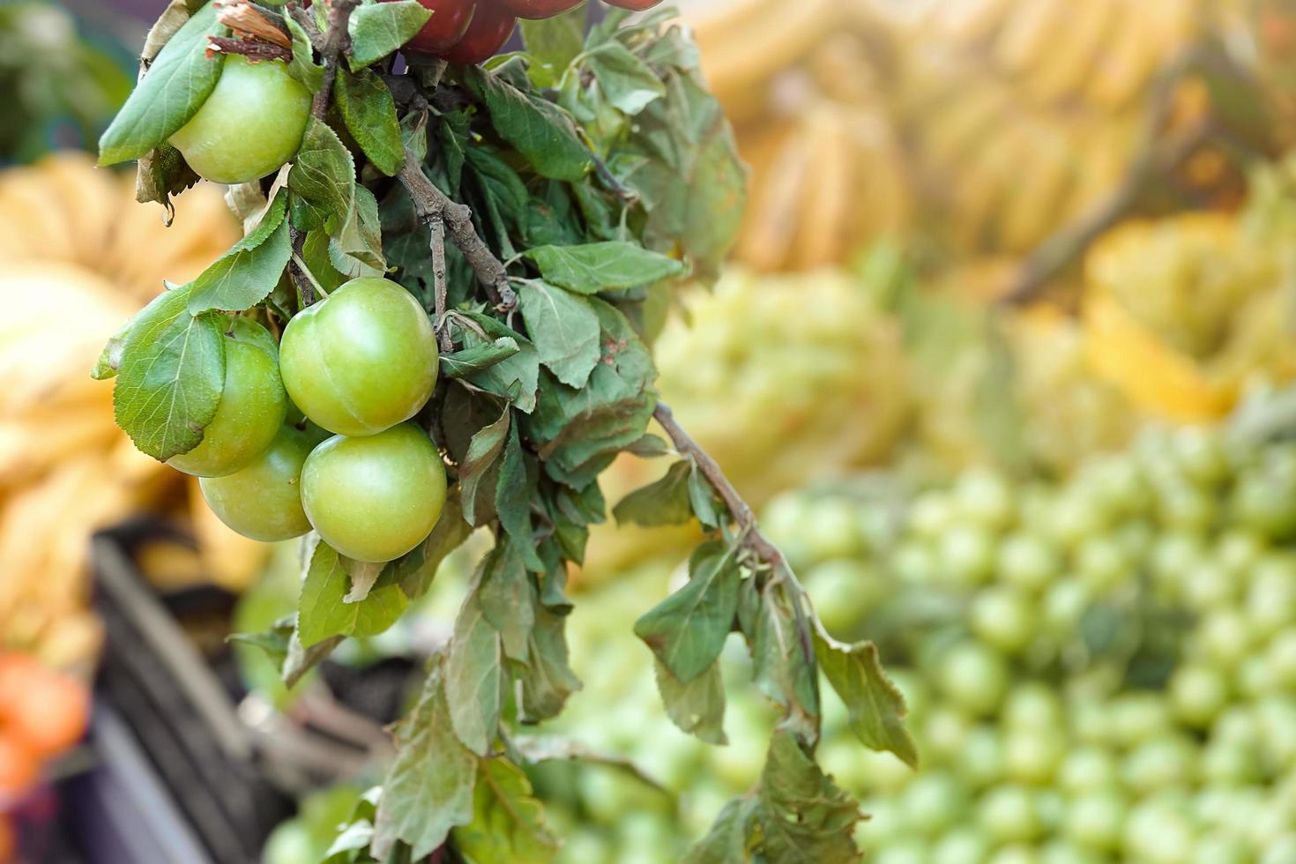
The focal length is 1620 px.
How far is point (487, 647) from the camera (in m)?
0.445
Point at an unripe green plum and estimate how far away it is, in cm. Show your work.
Location: (361, 358)
Endpoints: (294, 403), (425, 312)
Apparent size = √((425 - 294)² + (403 - 312)²) = 160 px
Actual size ≈ 3.7 cm
Distance = focal length · actual size / apparent size = 1620 · 3.7 / 160 = 37.5 cm
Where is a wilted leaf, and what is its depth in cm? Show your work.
Location: (603, 265)
Endpoints: (523, 254), (686, 268)
Apparent size = √((686 - 523)² + (268 - 254)²) = 164 px
Actual size ≈ 4.3 cm
Distance = focal length · actual size / apparent size = 1620 · 4.3 / 164 = 42.5 cm
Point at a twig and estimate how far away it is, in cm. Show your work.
Location: (743, 524)
Endpoints: (662, 402), (813, 666)
Apparent size = √((813 - 662)² + (666 - 402)²) = 304 px
Actual size ≈ 8.6 cm
Distance = focal length · actual size / apparent size = 1620 · 8.6 / 304 = 45.8 cm
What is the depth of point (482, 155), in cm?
43.6
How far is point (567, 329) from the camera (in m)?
0.414
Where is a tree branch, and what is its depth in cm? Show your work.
Location: (458, 231)
Endpoints: (405, 148), (516, 305)
Apparent size = √((516 - 405)² + (305 - 148)²) = 192 px
Actual size ≈ 4.8 cm
Distance = focal length · actual size / apparent size = 1620 · 4.8 / 192 = 40.5 cm
